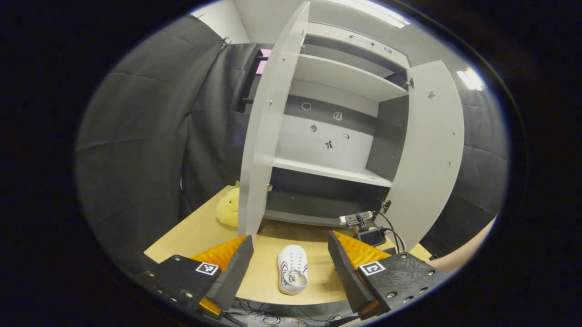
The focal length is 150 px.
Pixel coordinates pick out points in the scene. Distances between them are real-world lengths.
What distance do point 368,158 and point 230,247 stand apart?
2.485 feet

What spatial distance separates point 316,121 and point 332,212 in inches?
18.49

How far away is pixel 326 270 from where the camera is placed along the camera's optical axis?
344mm

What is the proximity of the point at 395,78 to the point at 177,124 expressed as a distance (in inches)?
46.95

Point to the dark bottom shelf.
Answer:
[308,206]

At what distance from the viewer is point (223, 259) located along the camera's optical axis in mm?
83

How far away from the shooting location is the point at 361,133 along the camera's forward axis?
26.36 inches

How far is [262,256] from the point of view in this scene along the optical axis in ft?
1.220

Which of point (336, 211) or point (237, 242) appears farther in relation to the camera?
point (336, 211)

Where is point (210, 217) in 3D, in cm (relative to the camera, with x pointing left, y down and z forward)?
(34.6, 25.7, 51.8)

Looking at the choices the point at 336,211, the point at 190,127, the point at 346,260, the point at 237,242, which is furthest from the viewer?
the point at 190,127

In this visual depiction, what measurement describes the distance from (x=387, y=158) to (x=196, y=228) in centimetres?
84.5

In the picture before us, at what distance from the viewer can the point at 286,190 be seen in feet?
2.348

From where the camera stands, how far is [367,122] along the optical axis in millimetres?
655

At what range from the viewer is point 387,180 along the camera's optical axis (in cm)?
48.5

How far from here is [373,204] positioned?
54.8cm

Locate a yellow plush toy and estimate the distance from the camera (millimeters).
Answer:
(228,208), 491 millimeters

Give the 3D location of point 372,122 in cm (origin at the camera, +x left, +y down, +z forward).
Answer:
(-43.6, -25.7, 65.5)

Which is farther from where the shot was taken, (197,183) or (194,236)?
(197,183)
